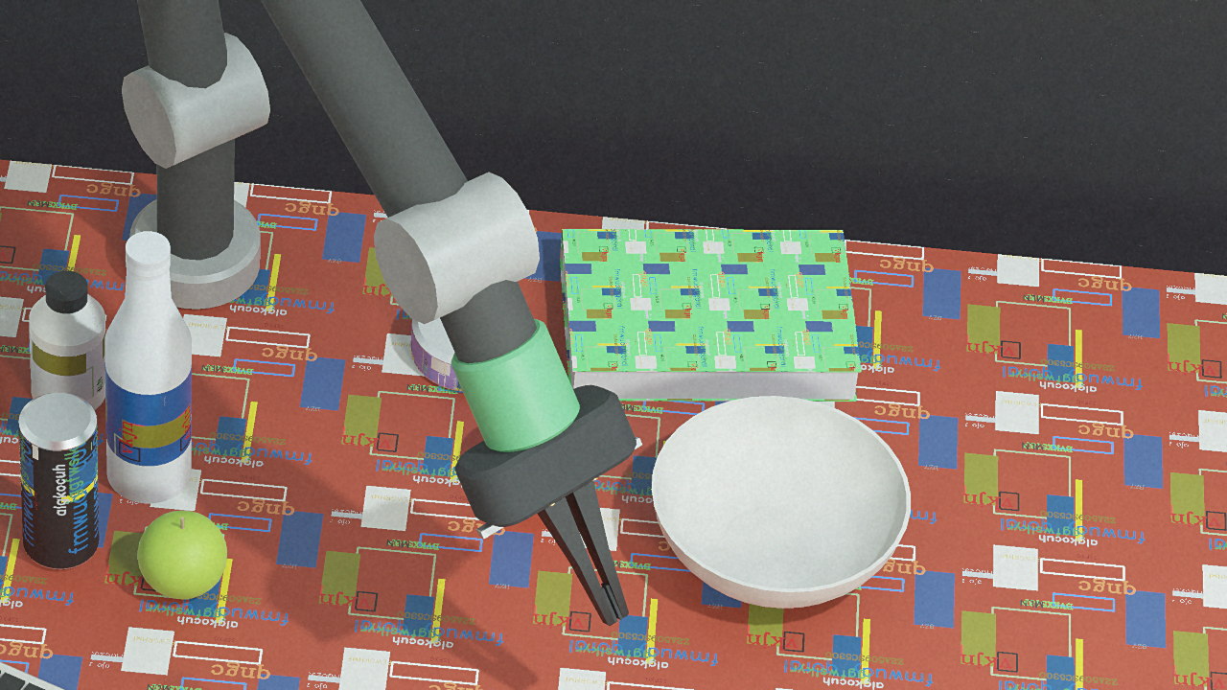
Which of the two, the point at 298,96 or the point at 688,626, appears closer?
the point at 688,626

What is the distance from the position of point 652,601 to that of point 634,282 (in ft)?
0.922

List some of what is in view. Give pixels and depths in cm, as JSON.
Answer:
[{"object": "can", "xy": [58, 480], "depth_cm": 323.2}]

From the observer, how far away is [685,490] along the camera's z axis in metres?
3.364

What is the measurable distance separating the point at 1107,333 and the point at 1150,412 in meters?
0.083

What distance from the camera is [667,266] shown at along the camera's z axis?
11.488ft

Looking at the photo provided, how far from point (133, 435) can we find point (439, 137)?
1.249 feet

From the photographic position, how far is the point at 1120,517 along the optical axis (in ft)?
11.178

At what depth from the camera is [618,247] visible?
3512 mm

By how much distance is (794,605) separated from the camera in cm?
327.9

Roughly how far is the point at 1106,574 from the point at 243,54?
720mm

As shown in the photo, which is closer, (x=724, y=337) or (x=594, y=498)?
(x=594, y=498)

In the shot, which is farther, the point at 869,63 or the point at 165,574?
the point at 869,63

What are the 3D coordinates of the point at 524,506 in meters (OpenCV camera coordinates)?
(-0.058, 0.105, 3.071)

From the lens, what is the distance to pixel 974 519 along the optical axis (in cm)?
339.6

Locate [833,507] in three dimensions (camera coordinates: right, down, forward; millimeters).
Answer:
(158, 116, 3382)

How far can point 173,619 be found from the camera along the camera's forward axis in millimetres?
3282

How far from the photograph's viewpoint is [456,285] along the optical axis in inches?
118.54
